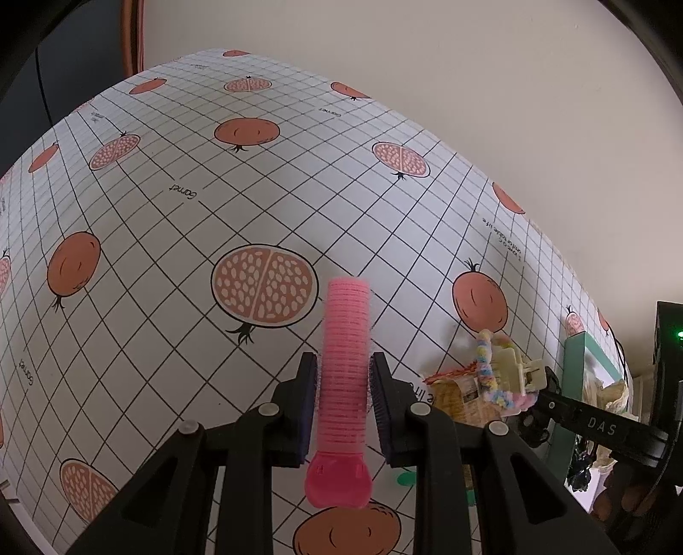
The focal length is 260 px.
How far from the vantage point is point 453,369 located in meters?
0.179

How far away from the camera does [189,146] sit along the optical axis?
0.202 metres

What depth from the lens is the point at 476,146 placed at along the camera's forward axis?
297 mm

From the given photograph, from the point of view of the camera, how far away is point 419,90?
290mm

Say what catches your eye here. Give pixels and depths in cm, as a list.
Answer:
- snack packet (459, 392): 14.7 cm
- tablecloth (170, 256): 15.8 cm
- hair roller (345, 362): 11.1 cm

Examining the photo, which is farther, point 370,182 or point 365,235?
point 370,182

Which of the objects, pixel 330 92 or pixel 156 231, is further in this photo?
pixel 330 92

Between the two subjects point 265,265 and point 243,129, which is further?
point 243,129

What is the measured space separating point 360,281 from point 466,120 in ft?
1.112

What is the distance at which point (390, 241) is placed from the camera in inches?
8.28

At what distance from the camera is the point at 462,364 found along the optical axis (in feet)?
0.598

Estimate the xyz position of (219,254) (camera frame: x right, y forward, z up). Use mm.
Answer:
(-84, 168, 29)

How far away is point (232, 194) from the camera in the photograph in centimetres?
19.1

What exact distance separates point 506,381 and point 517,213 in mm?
271

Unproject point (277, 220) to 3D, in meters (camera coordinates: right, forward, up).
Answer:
(-0.048, 0.191, 0.058)

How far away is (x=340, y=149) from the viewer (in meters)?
0.246

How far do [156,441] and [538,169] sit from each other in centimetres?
50.7

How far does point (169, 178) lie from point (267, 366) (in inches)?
7.32
